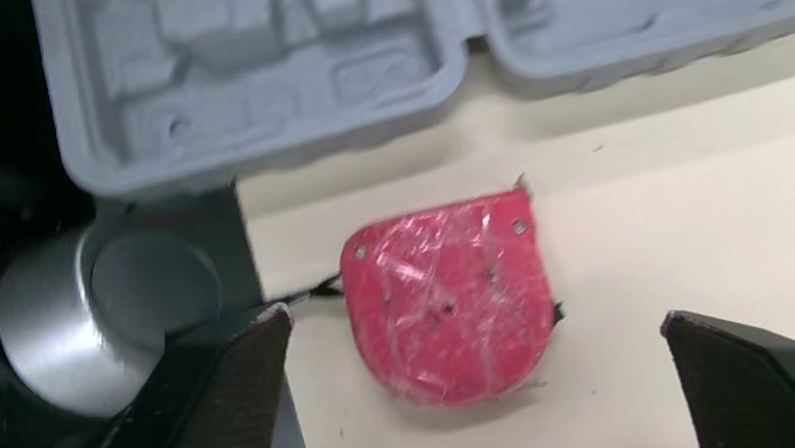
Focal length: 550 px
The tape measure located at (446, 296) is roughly 5.5 cm across.
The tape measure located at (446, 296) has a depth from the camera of 14.8 cm.
